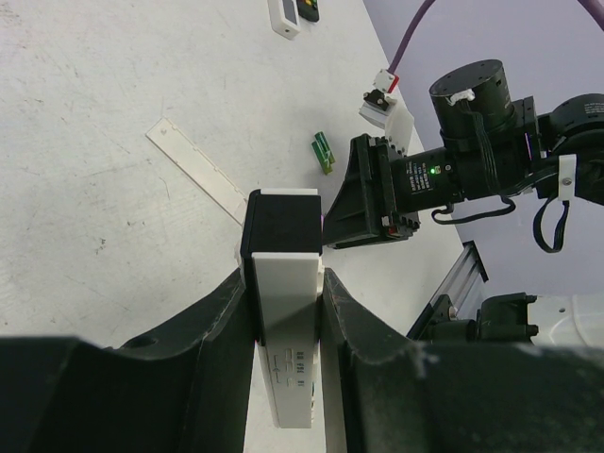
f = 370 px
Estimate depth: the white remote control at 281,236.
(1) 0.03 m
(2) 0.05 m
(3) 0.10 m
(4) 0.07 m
3

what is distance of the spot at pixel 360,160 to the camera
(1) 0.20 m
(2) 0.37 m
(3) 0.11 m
2

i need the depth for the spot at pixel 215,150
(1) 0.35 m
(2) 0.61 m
1

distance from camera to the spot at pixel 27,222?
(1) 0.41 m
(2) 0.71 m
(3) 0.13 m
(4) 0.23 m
4

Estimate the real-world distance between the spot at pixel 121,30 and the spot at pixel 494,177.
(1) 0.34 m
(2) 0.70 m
1

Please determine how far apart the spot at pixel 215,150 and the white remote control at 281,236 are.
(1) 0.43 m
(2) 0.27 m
2

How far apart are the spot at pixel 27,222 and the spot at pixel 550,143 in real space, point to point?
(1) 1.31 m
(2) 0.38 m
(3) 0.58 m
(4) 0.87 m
2

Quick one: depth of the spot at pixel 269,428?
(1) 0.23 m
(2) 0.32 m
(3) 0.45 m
2

